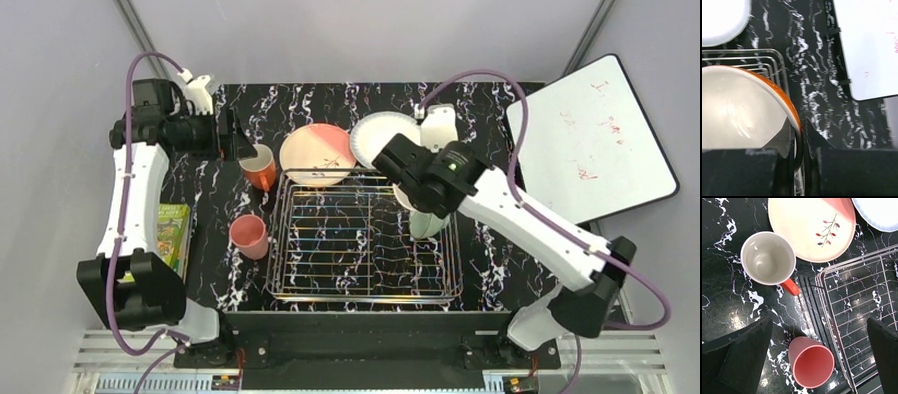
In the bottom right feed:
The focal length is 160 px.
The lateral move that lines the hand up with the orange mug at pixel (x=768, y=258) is 11.1 centimeters to the left.
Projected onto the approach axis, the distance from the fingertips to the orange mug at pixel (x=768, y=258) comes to 19.9 centimeters.
